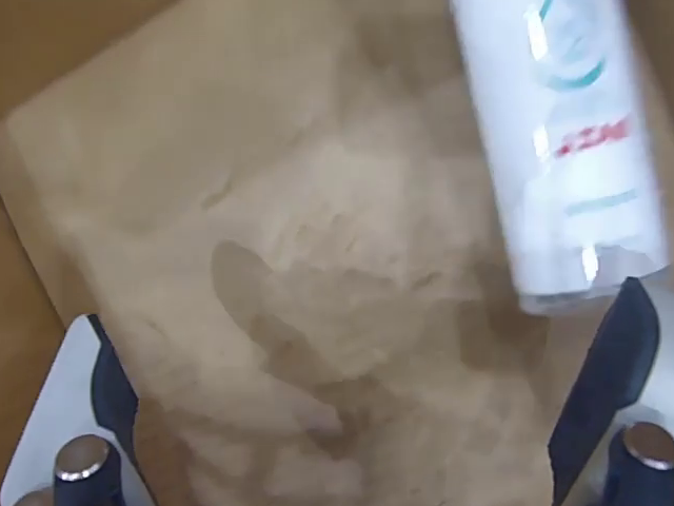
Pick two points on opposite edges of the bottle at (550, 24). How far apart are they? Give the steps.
Physical size ≈ 4.1 cm
Edge pixels: (460, 45), (623, 8)
Apparent size = √((623 − 460)² + (45 − 8)²) = 167 px
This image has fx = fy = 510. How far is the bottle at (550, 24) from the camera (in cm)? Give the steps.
Depth = focal length × physical size ÷ apparent size = 510 × 4.1 ÷ 167 = 12.5 cm
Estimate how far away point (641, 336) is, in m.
0.088
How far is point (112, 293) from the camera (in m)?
0.184
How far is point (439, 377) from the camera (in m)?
0.170
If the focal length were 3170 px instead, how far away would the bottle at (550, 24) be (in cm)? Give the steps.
Depth = focal length × physical size ÷ apparent size = 3170 × 4.1 ÷ 167 = 77.8 cm
